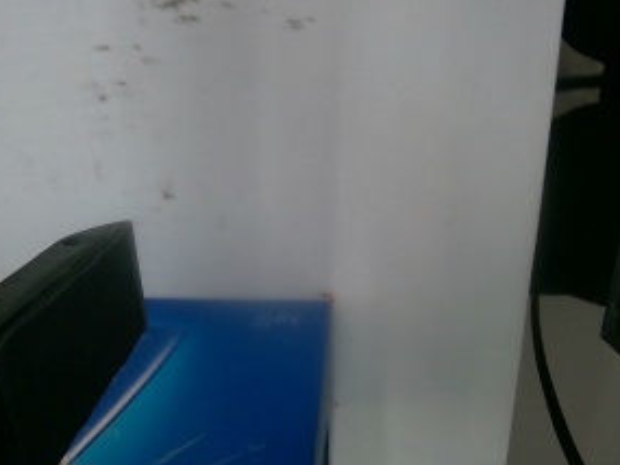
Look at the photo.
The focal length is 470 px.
> How far does the point at (11, 5) lie from the point of view of this shot? Measure in cm.
30.1 cm
> Which is nearer to us in this shot, the point at (614, 129) or the point at (327, 368)?
the point at (327, 368)
> What's the range from the camera to the point at (438, 11)? Measure in cm.
28.1 cm
